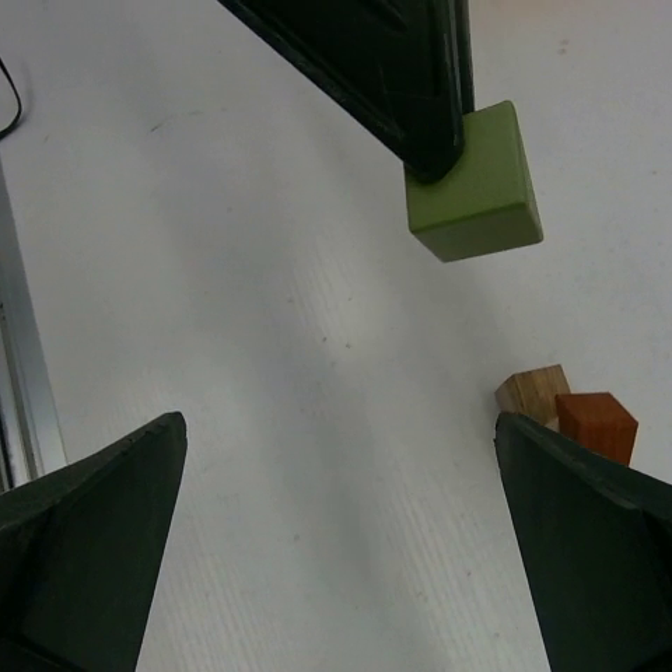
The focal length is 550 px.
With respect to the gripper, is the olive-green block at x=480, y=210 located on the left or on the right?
right
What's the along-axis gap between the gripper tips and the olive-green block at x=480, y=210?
2.9cm
